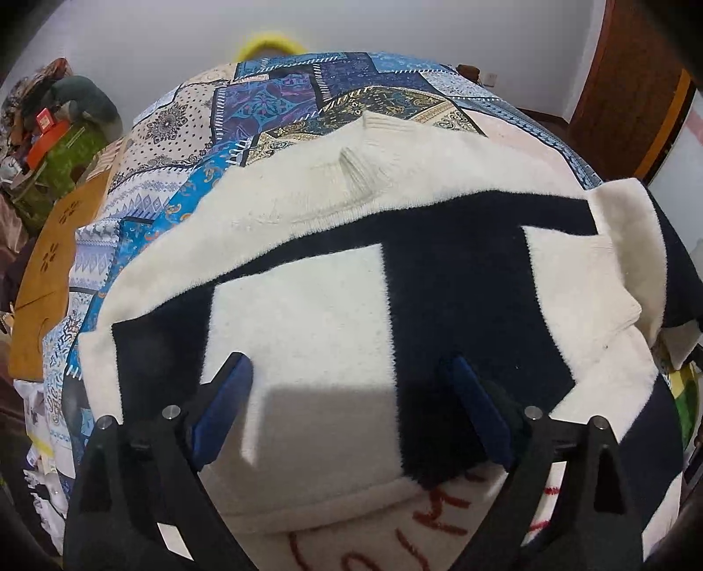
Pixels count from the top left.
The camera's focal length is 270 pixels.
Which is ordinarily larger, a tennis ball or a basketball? A basketball is ordinarily larger than a tennis ball.
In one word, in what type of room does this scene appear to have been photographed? Bedroom
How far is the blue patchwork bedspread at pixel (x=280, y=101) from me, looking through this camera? ~0.377 meters
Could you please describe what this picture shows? A black and white knitted sweater is spread out on a bed with a blue patchwork cover, with two dark gripper jaws in the foreground.
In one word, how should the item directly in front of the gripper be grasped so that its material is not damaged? Gently
